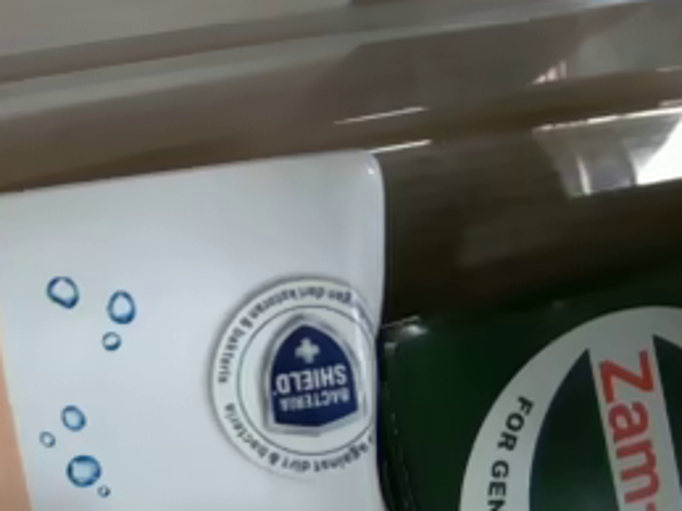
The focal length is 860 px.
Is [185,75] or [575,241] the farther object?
[575,241]

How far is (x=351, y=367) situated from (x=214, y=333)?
16mm

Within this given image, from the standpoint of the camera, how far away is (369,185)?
0.324 feet

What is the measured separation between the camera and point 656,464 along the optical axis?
0.407ft

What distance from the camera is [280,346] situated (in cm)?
9.3

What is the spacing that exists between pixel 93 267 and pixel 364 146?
6.5cm

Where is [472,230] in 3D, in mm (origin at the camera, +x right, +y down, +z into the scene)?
(21, -4, 149)

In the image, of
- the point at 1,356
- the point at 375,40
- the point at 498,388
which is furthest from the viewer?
the point at 375,40

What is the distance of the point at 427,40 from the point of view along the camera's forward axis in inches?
5.79

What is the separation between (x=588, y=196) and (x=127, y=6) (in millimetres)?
83

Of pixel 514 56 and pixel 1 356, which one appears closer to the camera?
pixel 1 356

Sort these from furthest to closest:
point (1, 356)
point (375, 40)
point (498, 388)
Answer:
point (375, 40)
point (498, 388)
point (1, 356)

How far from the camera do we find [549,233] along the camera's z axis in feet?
0.51

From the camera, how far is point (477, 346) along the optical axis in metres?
0.12

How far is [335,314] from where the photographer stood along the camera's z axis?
3.76 inches

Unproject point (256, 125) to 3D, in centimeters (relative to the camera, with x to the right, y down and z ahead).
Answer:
(-1.4, -2.0, 13.7)

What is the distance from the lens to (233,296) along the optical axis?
0.302ft

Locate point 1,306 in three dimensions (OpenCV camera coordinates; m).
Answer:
(-0.035, 0.005, 0.085)

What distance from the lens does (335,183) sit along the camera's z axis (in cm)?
9.7

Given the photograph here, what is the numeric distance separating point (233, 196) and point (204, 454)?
0.092 ft

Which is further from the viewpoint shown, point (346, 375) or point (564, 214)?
point (564, 214)
